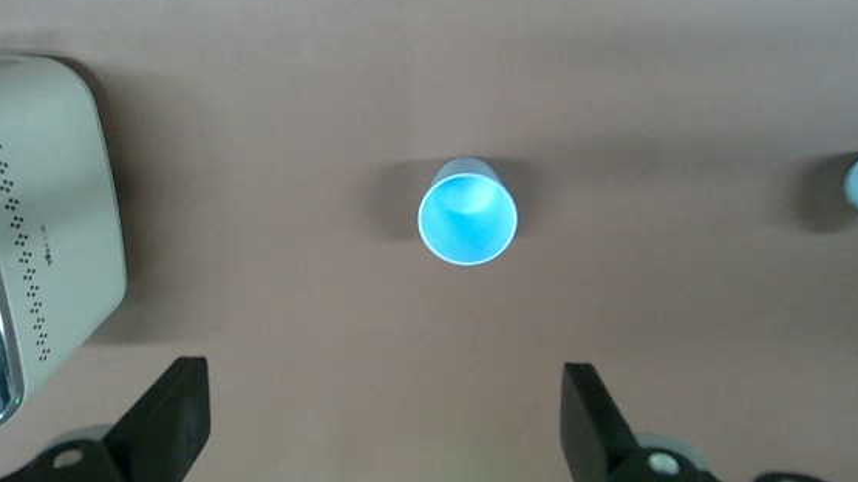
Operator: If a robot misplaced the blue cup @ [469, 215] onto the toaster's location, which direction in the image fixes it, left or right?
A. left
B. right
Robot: B
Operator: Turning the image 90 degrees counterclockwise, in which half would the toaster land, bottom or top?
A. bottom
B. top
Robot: A
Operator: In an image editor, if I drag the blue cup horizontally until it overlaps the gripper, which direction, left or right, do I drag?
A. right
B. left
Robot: B
